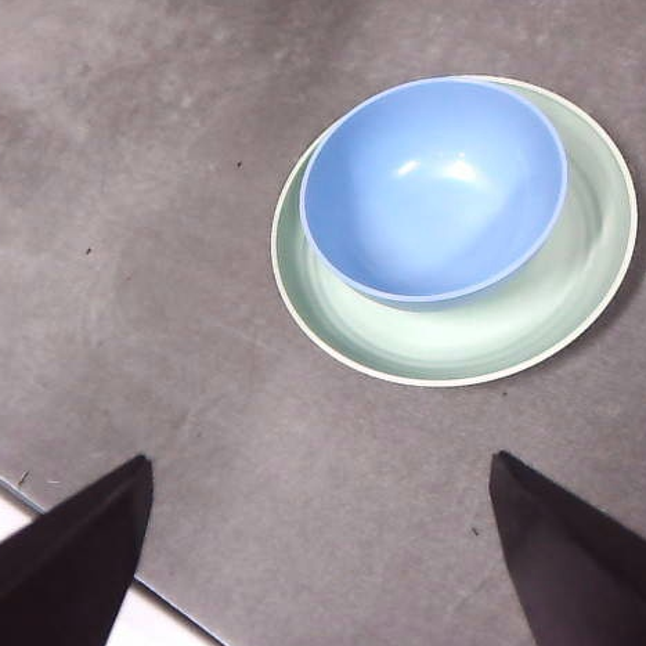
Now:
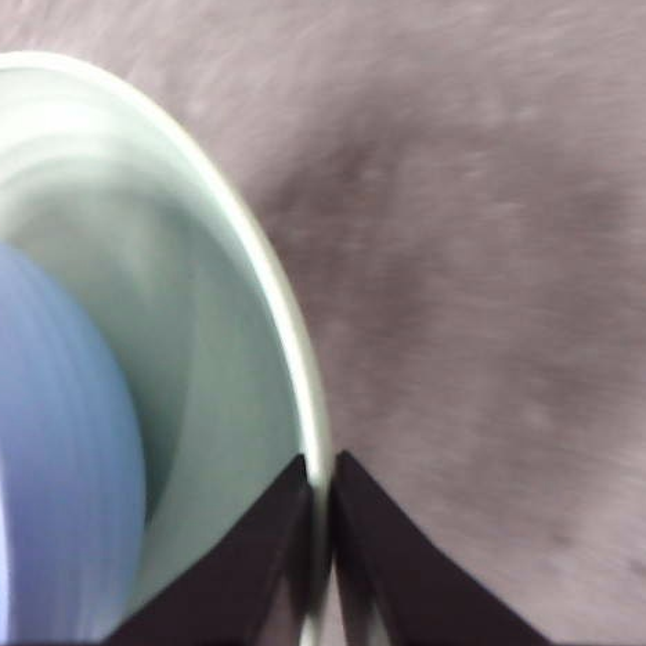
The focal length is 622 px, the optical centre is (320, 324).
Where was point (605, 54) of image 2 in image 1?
[583, 18]
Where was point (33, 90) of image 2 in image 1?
out of view
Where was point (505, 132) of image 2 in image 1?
[517, 43]
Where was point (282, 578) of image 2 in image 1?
on the gripper
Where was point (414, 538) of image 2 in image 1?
on the gripper
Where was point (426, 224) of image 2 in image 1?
hidden
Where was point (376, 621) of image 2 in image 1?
on the gripper
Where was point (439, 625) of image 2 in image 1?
on the gripper
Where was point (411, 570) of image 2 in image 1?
on the gripper
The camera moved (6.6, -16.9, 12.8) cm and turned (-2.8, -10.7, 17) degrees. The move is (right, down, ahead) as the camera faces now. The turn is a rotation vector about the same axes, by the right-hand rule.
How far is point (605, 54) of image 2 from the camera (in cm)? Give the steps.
Same point in image 1: (583, 18)
Lens distortion: small
Without the rotation = (583, 18) rotated by (2.8, 10.7, -17) degrees = (618, -141)
Parallax in y = -141 - 54 = -195 px
Pixels from centre = -141 - 324 = -465 px
Depth = (focal length * move down - pixels from centre * move ahead) / parallax = (622 * (-16.9) - (-465) * 12.8) / (-195) = (-10511.8 - (-5952)) / (-195) = -4559.8 / (-195) = 23.4 cm
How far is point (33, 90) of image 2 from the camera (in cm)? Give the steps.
Same point in image 1: out of view, so can't triangulate
Estimated depth ~ 15.5 cm
